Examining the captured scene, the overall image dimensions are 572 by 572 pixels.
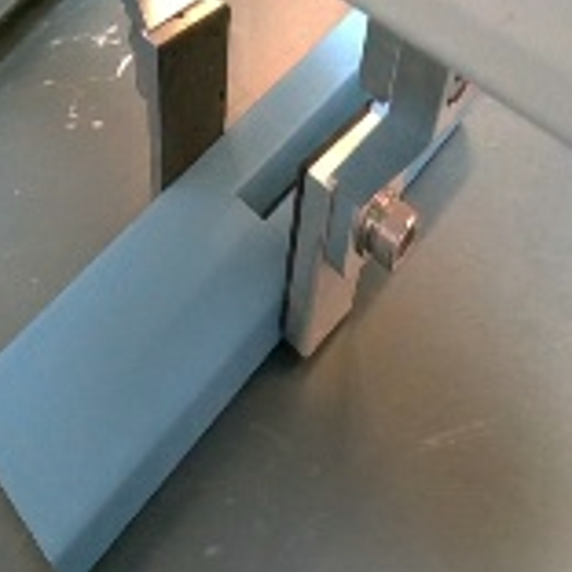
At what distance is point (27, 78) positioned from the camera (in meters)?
0.194

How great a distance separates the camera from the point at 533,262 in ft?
0.526

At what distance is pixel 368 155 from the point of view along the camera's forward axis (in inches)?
4.36

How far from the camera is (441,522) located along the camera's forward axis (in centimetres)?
12.3

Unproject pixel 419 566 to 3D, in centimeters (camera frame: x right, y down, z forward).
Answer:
(2.7, 4.3, 11.8)

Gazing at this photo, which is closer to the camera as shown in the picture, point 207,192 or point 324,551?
point 324,551

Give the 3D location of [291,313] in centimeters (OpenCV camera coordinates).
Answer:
(0.1, 0.5, 13.1)

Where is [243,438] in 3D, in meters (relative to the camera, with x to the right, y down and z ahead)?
(-0.010, 0.026, 0.131)

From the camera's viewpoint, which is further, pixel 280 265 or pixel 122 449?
pixel 280 265

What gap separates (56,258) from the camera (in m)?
0.155

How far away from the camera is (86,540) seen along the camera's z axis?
105 millimetres

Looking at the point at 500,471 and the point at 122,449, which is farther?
the point at 500,471

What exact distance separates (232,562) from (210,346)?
34 mm

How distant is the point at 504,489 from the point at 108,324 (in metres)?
0.090

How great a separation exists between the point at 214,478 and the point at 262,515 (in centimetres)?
1.2

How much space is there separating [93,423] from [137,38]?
0.064m

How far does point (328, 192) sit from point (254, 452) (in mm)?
48

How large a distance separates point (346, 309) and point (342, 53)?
61mm

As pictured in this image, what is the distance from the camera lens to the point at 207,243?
0.134 m

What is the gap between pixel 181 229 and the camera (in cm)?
13.6

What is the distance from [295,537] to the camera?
120mm
